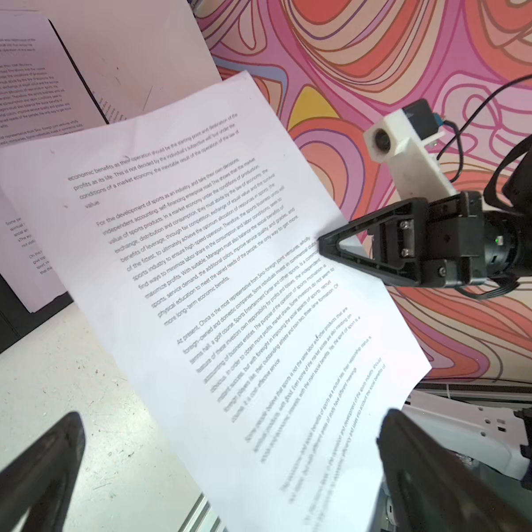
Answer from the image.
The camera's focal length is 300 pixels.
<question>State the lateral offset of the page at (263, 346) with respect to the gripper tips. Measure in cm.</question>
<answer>right by 2.5 centimetres</answer>
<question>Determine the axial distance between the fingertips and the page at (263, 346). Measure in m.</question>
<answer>0.095 metres</answer>
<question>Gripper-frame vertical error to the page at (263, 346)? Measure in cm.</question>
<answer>down by 5.1 centimetres</answer>
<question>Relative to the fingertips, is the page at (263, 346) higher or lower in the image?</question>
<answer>higher</answer>
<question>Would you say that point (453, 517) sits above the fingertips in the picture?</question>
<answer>no</answer>
